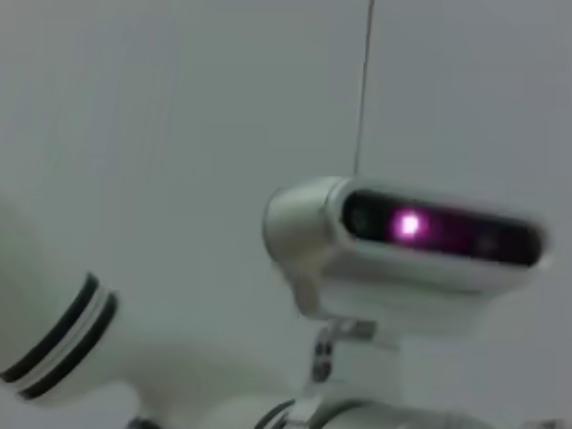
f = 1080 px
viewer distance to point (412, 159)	0.70 metres
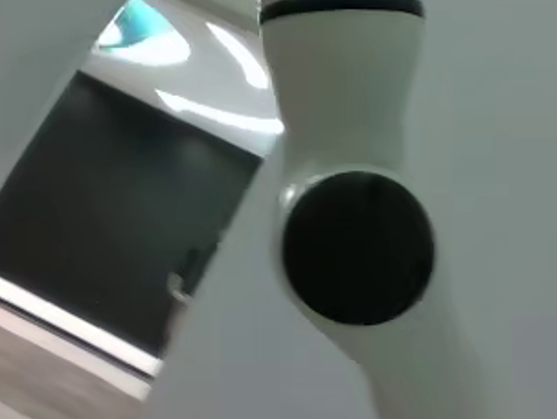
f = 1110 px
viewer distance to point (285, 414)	0.73 metres
